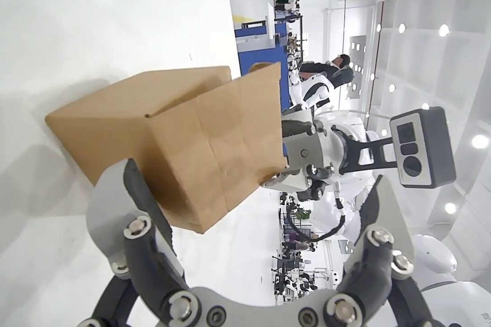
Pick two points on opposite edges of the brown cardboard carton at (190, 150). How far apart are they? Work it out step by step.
Real size: about 13.5 cm
Endpoints: (73, 158), (281, 145)
Size in the image = sqrt((281 - 73)^2 + (158 - 145)^2) = 208 px
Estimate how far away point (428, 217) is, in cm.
566.0
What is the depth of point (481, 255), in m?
4.332
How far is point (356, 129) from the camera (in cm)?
29.9
